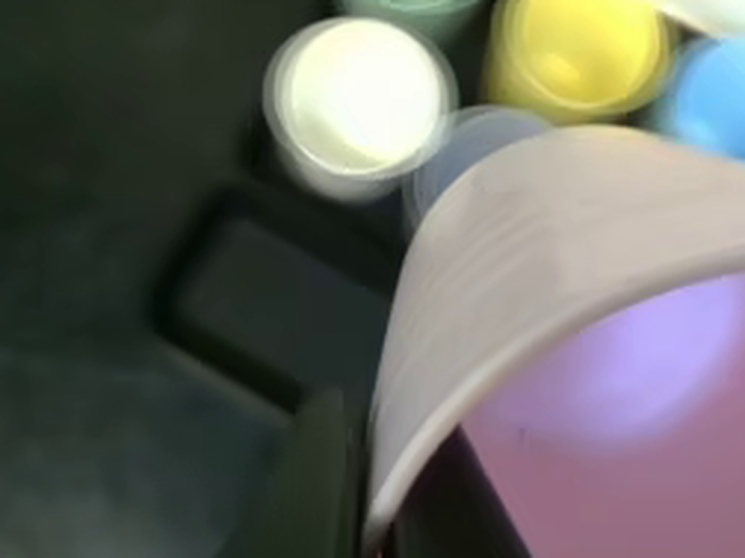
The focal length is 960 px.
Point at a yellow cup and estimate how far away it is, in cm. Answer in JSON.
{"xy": [575, 51], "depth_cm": 45.3}
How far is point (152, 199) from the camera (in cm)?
49.6
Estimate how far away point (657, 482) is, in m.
0.146
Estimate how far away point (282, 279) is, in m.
0.487
